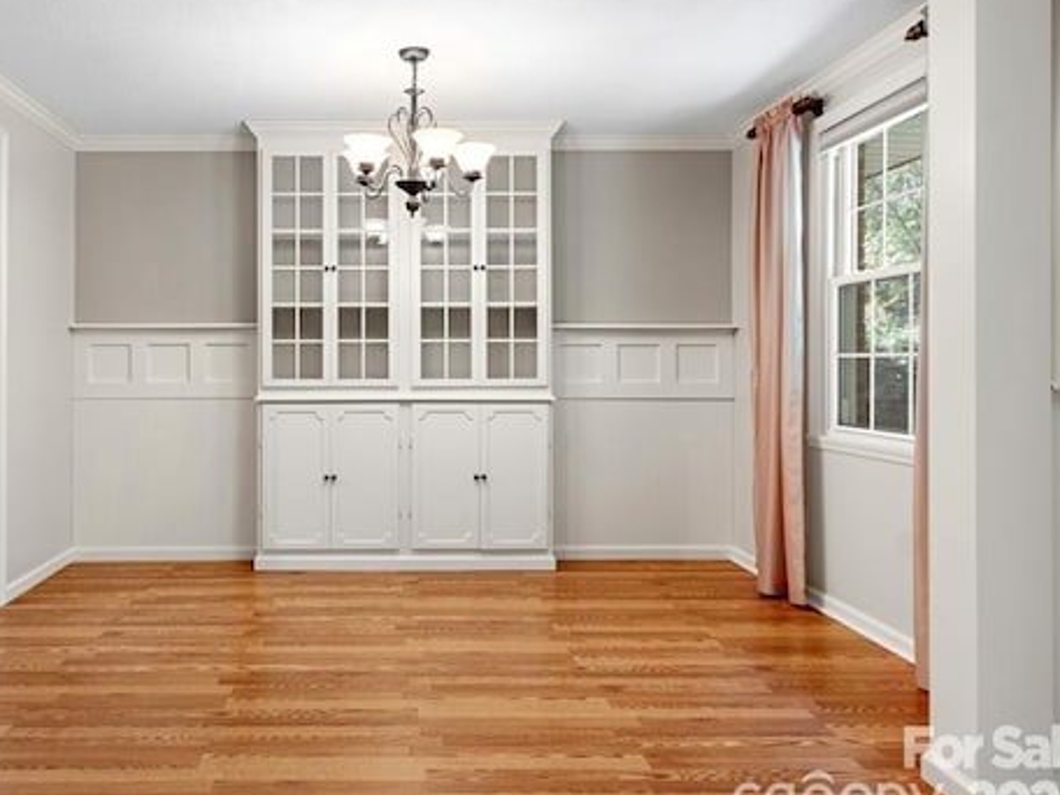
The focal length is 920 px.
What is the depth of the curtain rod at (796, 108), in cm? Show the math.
Opposite edges: (745, 130), (826, 102)
Physical size ≈ 39.6 cm
Size in pixels = √((826 − 745)² + (130 − 102)²) = 86 px
Depth = focal length × physical size ÷ size in pixels = 920 × 39.6 ÷ 86 = 423.6 cm
